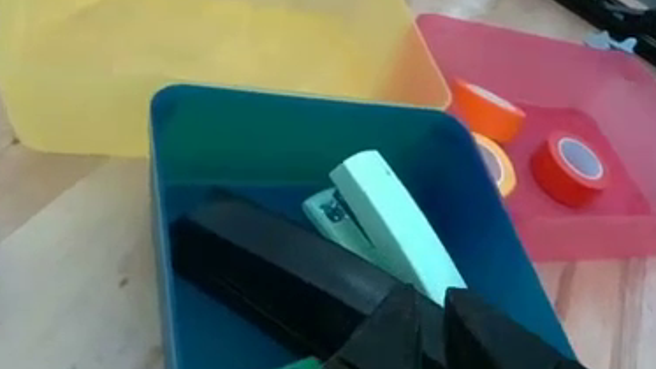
Depth of pixel (336,69) from the viewer?
A: 0.164 m B: 0.273 m C: 0.453 m
=> C
Does the camera see pixel (593,303) from a shorter distance than pixel (349,266)?
A: Yes B: No
=> B
If I'm looking through this camera, how far away is pixel (546,331)?
A: 0.180 m B: 0.658 m C: 0.278 m D: 0.428 m
=> C
Please tell me the depth of pixel (328,160) as seen from the camera.
A: 0.194 m B: 0.352 m C: 0.107 m
=> B
I need to know if pixel (415,53) is closer than 0.55 m to the camera.
A: No B: Yes
=> B
